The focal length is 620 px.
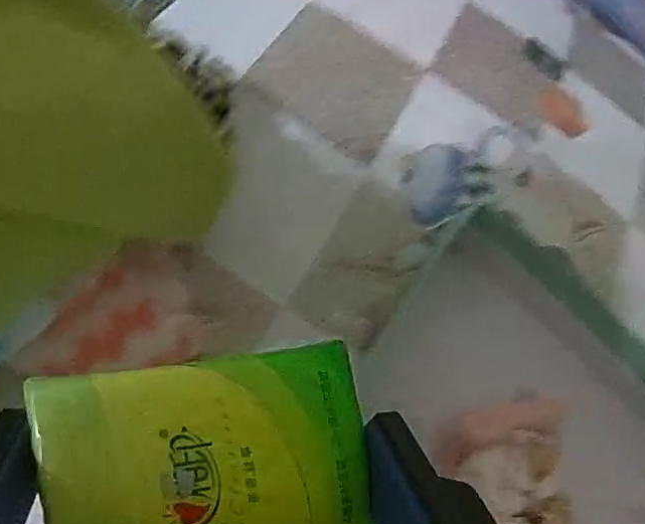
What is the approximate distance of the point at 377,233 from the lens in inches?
9.00

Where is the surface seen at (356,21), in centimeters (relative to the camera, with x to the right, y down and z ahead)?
(1.9, -10.9, 26.8)

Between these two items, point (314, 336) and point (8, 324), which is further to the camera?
point (314, 336)

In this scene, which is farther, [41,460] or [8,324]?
[8,324]

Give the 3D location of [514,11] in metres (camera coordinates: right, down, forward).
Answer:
(0.111, -0.135, 0.311)

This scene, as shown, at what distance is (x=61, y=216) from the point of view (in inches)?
5.10

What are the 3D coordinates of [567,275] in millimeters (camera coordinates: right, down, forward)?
(90, 5, 213)

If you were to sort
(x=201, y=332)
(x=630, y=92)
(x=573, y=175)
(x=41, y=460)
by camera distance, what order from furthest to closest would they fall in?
(x=630, y=92)
(x=573, y=175)
(x=201, y=332)
(x=41, y=460)

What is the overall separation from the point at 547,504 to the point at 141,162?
16.0 cm

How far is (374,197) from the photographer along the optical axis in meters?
0.234

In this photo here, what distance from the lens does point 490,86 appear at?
27.8 centimetres

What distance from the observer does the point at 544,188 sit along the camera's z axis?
0.265 meters

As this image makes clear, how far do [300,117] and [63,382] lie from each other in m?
0.161

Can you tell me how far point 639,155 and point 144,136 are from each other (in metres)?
0.266

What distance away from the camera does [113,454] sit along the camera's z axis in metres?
0.099

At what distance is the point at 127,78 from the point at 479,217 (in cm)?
13.0

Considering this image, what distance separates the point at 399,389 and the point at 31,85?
148 millimetres

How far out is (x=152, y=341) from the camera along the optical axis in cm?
17.4

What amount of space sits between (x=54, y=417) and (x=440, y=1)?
0.900 feet

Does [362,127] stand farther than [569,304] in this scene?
Yes

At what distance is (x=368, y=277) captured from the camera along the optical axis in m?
0.221

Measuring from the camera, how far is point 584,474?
0.216 meters

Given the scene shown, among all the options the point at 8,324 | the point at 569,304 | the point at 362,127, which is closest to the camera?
the point at 8,324
